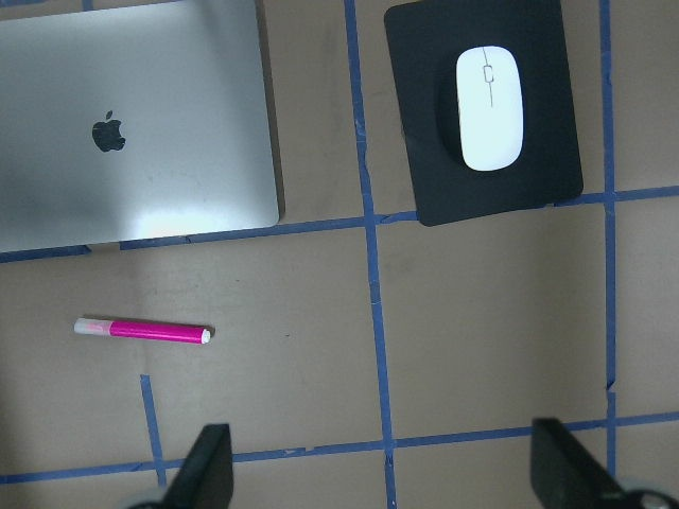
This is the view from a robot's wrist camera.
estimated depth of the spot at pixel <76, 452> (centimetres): 53.1
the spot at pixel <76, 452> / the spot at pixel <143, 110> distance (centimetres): 36.9
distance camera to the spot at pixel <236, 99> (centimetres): 46.8
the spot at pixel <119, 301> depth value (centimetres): 50.5
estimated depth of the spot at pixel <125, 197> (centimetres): 48.2
